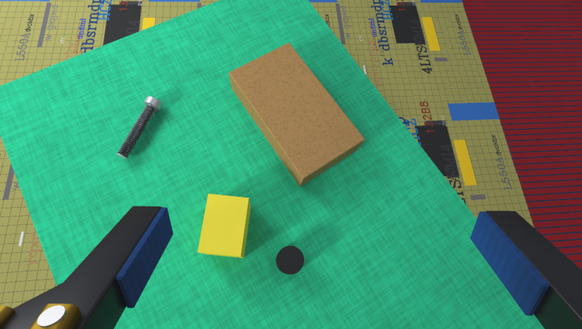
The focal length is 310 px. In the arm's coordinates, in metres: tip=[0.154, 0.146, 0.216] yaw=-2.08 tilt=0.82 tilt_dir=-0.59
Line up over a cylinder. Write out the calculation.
Cylinder: pixel (289, 260)
Spot straight below the gripper: (285, 252)
Gap right in the image ≈ 0.005 m
Gap up in the image ≈ -0.006 m
Image right, in the arm's axes = (cos(yaw), sin(yaw)) = (cos(-2.08), sin(-2.08)) = (-0.487, -0.873)
Image up, in the arm's axes = (-sin(yaw), cos(yaw)) = (0.873, -0.487)
Move = gap right × image right + gap up × image up = 0.005 × (-0.487, -0.873) + (-0.006) × (0.873, -0.487) = (-0.008, -0.001) m
New position = tip + move = (0.154, 0.146) + (-0.008, -0.001) = (0.146, 0.145) m
Length of the move = √((-0.008)² + (-0.001)²) = 0.008 m
Lined up already (within 0.02 m)? 0.008 < 0.02, so yes
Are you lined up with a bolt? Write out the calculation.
Bolt: pixel (139, 126)
Spot straight below the gripper: (285, 252)
Gap right in the image ≈ -0.159 m
Gap up in the image ≈ 0.130 m
Image right, in the arm's axes = (cos(yaw), sin(yaw)) = (cos(-2.08), sin(-2.08)) = (-0.487, -0.873)
Image up, in the arm's axes = (-sin(yaw), cos(yaw)) = (0.873, -0.487)
Move = gap right × image right + gap up × image up = -0.159 × (-0.487, -0.873) + 0.130 × (0.873, -0.487) = (0.191, 0.075) m
New position = tip + move = (0.154, 0.146) + (0.191, 0.075) = (0.345, 0.221) m
Length of the move = √(0.191² + 0.075²) = 0.205 m
Lined up (within 0.02 m)? 0.205 ≥ 0.02, so no
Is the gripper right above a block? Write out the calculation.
Block: pixel (225, 226)
Spot straight below the gripper: (285, 252)
Gap right in the image ≈ -0.056 m
Gap up in the image ≈ 0.022 m
Image right, in the arm's axes = (cos(yaw), sin(yaw)) = (cos(-2.08), sin(-2.08)) = (-0.487, -0.873)
Image up, in the arm's axes = (-sin(yaw), cos(yaw)) = (0.873, -0.487)
Move = gap right × image right + gap up × image up = -0.056 × (-0.487, -0.873) + 0.022 × (0.873, -0.487) = (0.046, 0.038) m
New position = tip + move = (0.154, 0.146) + (0.046, 0.038) = (0.200, 0.184) m
Length of the move = √(0.046² + 0.038²) = 0.060 m
Lined up (within 0.02 m)? 0.060 ≥ 0.02, so no
